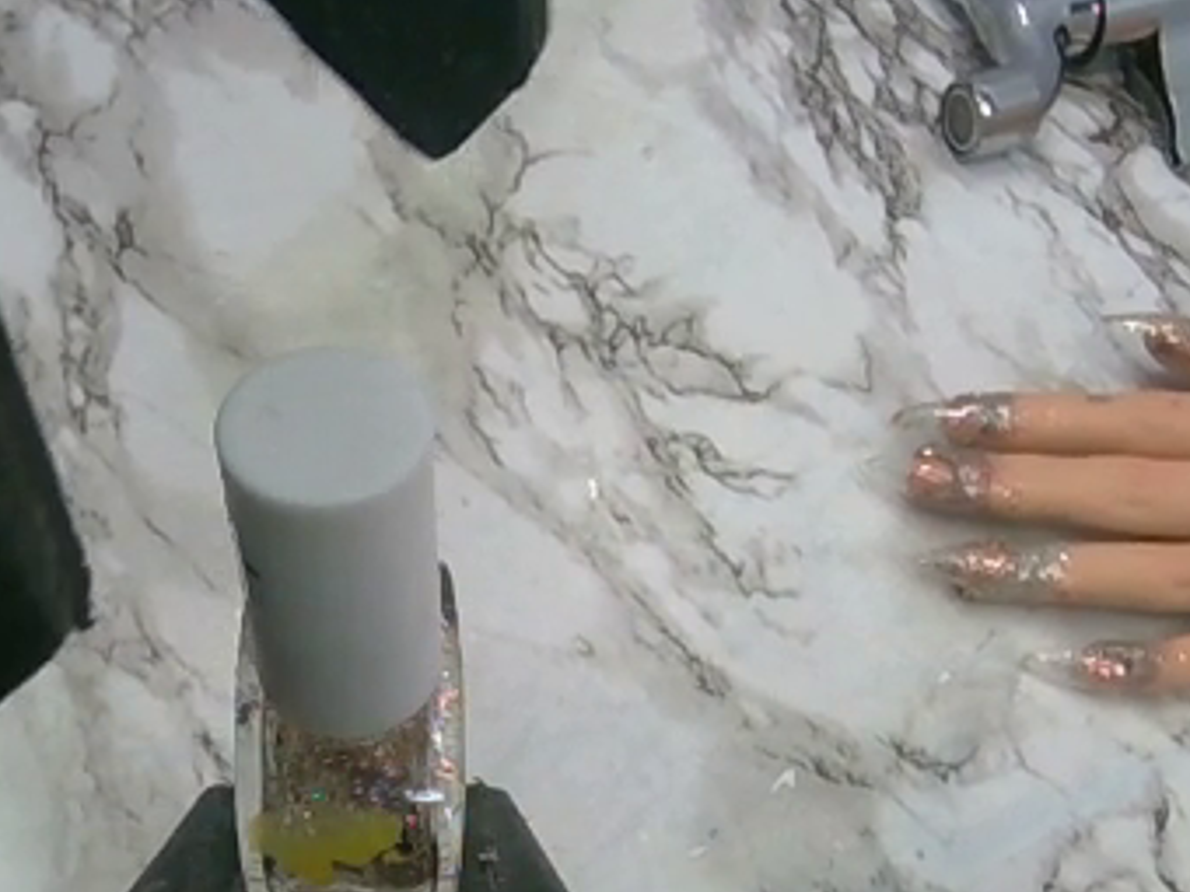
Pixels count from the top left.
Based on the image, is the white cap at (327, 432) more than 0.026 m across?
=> no
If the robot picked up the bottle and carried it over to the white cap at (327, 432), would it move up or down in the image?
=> up
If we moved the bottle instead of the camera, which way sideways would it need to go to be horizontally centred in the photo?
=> right
